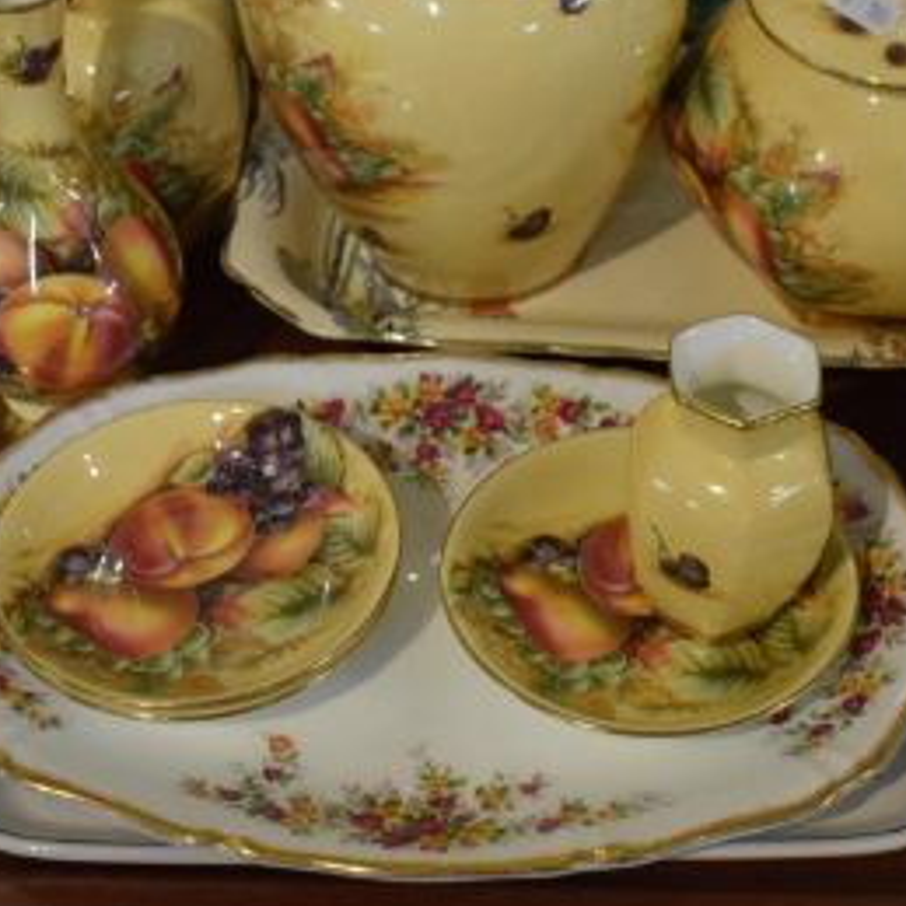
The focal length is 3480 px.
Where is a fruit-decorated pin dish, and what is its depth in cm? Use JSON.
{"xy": [599, 610], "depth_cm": 108.2}
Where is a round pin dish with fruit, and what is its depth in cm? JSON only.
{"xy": [194, 557], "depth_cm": 109.8}
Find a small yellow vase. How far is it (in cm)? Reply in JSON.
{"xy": [43, 215], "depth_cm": 111.3}
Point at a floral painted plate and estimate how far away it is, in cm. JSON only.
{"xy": [841, 827], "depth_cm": 103.4}
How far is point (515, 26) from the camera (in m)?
1.108
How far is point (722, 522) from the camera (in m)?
1.034
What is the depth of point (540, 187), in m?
1.161
